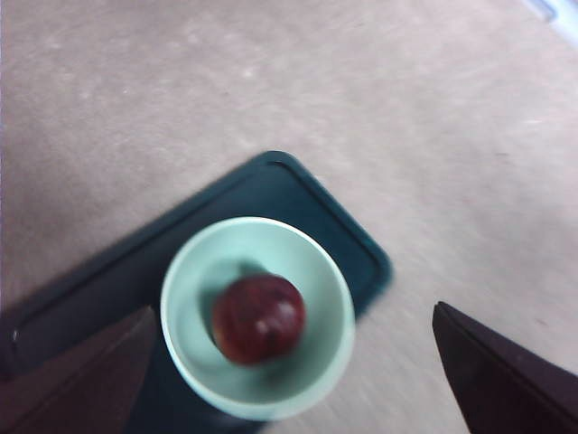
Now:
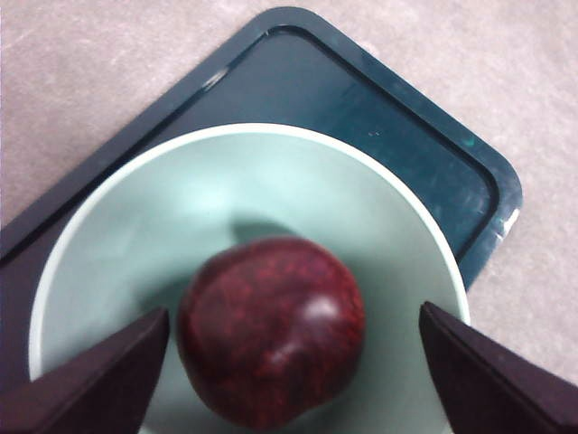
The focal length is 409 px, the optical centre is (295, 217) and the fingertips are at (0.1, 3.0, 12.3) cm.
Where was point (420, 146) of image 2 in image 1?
[342, 240]
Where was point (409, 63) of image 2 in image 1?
[343, 193]
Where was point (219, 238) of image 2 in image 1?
[230, 271]
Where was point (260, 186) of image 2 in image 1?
[258, 248]
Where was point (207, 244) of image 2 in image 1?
[223, 273]
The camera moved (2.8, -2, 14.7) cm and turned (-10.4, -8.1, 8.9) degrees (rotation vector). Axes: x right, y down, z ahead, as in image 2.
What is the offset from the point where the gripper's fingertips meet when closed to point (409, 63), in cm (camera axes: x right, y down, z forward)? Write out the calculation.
In image 1: (343, 193)
Lens distortion: small
With the camera's turn undone = (343, 193) rotated by (10.4, 8.1, -8.9) degrees = (395, 103)
Disparity in y = 103 - 63 = 40 px
Pixels from centre = 103 - 217 = -114 px
Depth = (focal length * move down - pixels from centre * move ahead) / disparity = (409 * (-2) - (-114) * 14.7) / 40 = (-818 - (-1675.8)) / 40 = 857.8 / 40 = 21.4 cm
Right of the camera = (x - centre x) * depth / focal length = (409 - 295) * 21.4 / 409 = 6.0 cm
Down from the camera = (y - centre y) * depth / focal length = (63 - 217) * 21.4 / 409 = -8.1 cm
Offset = (right, down, depth) - fingertips = (6.0, -8.1, 21.4) - (0.1, 3.0, 12.3) = (5.9, -11.1, 9.1) cm
Between the fingers? no
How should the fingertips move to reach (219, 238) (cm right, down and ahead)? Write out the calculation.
In image 1: (230, 271)
Lens distortion: small
With the camera's turn undone = (230, 271) rotated by (10.4, 8.1, -8.9) degrees = (292, 201)
Disparity in x = 292 - 219 = 73 px
Pixels from centre = 292 - 295 = -3 px
Depth = (focal length * move right - pixels from centre * move ahead) / disparity = (409 * 2.8 - (-3) * 14.7) / 73 = (1145.2 - (-44.1)) / 73 = 1189.3 / 73 = 16.3 cm
Right of the camera = (x - centre x) * depth / focal length = (219 - 295) * 16.3 / 409 = -3.0 cm
Down from the camera = (y - centre y) * depth / focal length = (238 - 217) * 16.3 / 409 = 0.8 cm
Offset = (right, down, depth) - fingertips = (-3.0, 0.8, 16.3) - (0.1, 3.0, 12.3) = (-3.1, -2.2, 4.0) cm
Between the fingers? no
